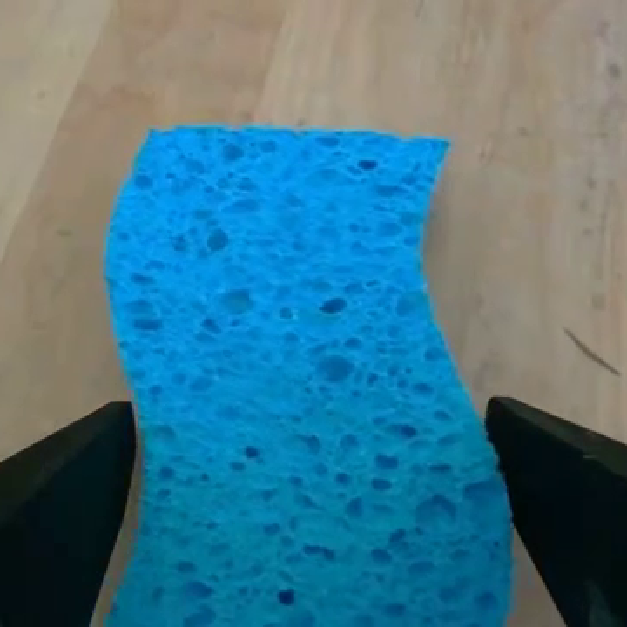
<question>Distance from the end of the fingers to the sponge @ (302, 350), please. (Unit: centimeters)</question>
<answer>1.5 cm</answer>
